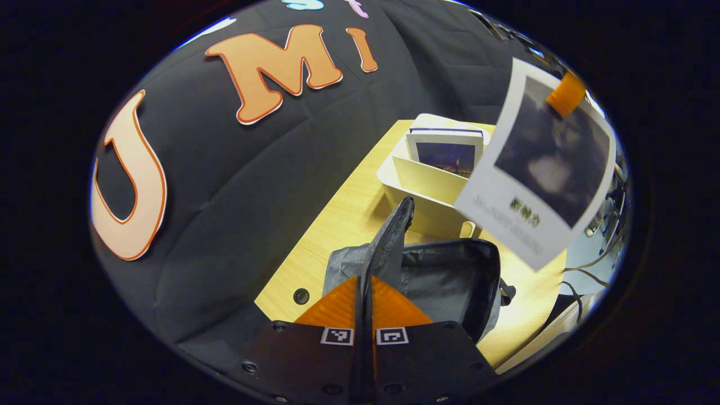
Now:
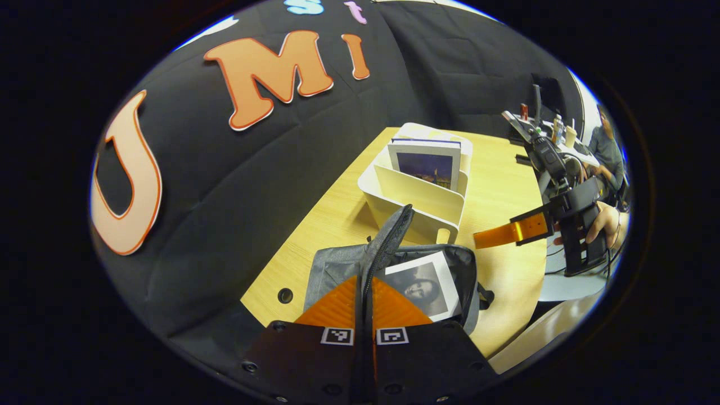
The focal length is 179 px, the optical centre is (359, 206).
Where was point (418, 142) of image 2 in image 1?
[438, 131]
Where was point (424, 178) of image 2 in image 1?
[446, 168]
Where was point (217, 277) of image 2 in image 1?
[230, 279]
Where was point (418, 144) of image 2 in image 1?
[438, 133]
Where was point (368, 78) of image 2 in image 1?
[376, 71]
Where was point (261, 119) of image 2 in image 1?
[271, 112]
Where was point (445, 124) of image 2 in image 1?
[457, 115]
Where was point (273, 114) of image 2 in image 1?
[283, 107]
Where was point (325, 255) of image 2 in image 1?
[341, 255]
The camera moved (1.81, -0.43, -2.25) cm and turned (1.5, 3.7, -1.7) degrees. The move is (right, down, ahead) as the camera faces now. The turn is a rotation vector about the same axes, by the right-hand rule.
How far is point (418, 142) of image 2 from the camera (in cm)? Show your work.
In image 1: (438, 131)
Lens distortion: too large to triangulate
Depth by eye ≈ 34.4 cm
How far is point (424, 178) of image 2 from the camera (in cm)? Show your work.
In image 1: (446, 168)
Lens distortion: too large to triangulate
Depth by eye ≈ 40.3 cm
